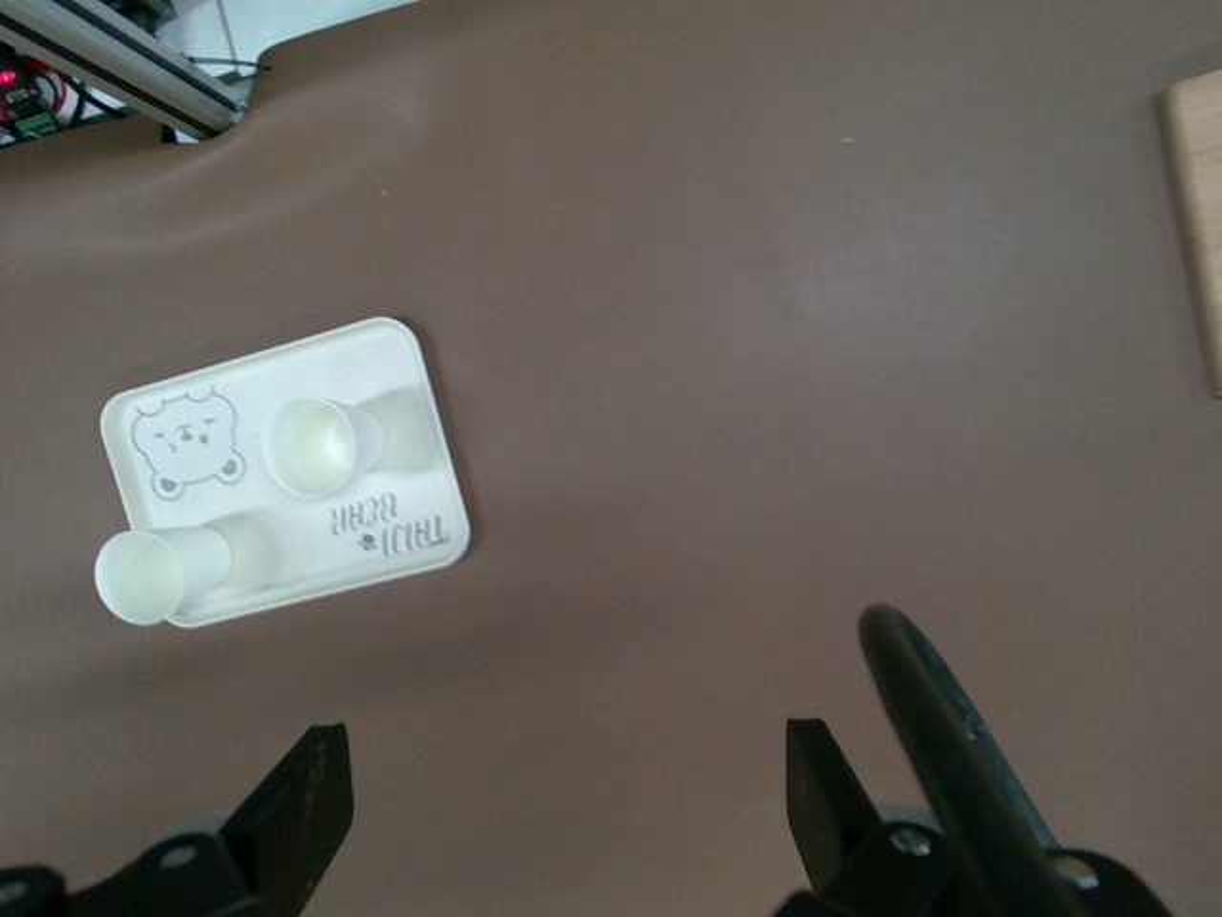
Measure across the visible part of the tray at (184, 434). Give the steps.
Actual size ≈ 21.9 cm
Opposite edges: (250, 356), (321, 594)
Size in pixels = sqrt((321 - 250)^2 + (594 - 356)^2) = 248 px
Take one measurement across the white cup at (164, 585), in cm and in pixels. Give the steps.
Actual size ≈ 7.0 cm
Opposite edges: (159, 530), (167, 618)
Size in pixels = sqrt((167 - 159)^2 + (618 - 530)^2) = 88 px
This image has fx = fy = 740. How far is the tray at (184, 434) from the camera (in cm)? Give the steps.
Distance = focal length * actual size / size in pixels = 740 * 21.9 / 248 = 65.3 cm
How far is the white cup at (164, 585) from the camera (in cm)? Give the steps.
Distance = focal length * actual size / size in pixels = 740 * 7.0 / 88 = 58.9 cm
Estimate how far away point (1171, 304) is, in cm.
56.6
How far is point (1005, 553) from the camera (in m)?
0.601
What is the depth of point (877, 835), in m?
0.105
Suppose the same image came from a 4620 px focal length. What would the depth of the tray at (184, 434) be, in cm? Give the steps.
Distance = focal length * actual size / size in pixels = 4620 * 21.9 / 248 = 408.0 cm
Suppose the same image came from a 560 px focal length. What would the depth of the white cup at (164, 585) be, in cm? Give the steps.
Distance = focal length * actual size / size in pixels = 560 * 7.0 / 88 = 44.5 cm
